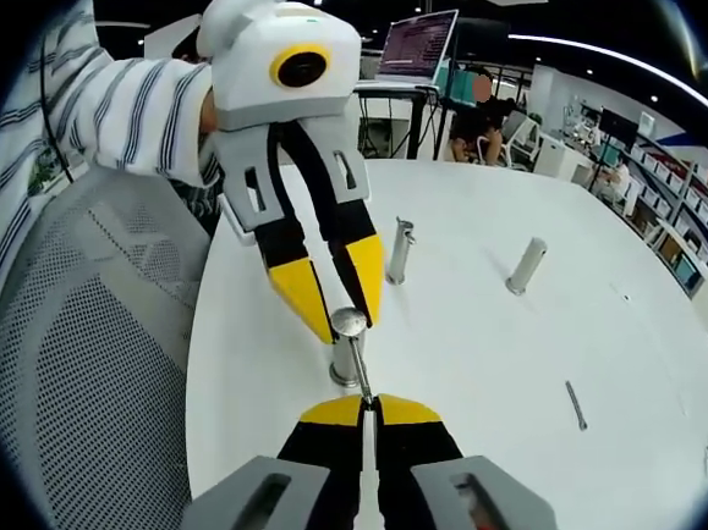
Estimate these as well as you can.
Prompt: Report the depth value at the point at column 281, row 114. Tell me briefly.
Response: It's roughly 118 mm from the lens.

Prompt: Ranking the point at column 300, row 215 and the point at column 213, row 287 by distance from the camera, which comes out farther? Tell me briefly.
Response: It's the point at column 300, row 215.

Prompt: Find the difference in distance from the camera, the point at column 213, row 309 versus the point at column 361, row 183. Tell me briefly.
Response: 72 mm, approximately.

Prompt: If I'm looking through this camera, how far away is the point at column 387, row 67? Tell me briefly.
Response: Roughly 645 mm.

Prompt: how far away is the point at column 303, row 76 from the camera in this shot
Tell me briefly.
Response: About 93 mm.

